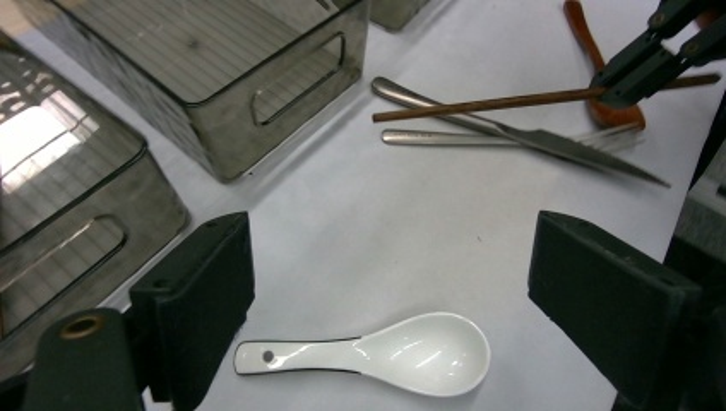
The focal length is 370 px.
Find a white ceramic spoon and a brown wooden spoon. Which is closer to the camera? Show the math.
White ceramic spoon: at (384, 353), depth ≈ 20.1 cm
Brown wooden spoon: at (589, 43), depth ≈ 34.6 cm
Depths: 20.1 < 34.6
Answer: white ceramic spoon
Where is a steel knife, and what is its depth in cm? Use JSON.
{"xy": [548, 142], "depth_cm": 28.2}
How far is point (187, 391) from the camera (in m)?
0.068
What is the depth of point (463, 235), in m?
0.250
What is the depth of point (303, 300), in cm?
22.1
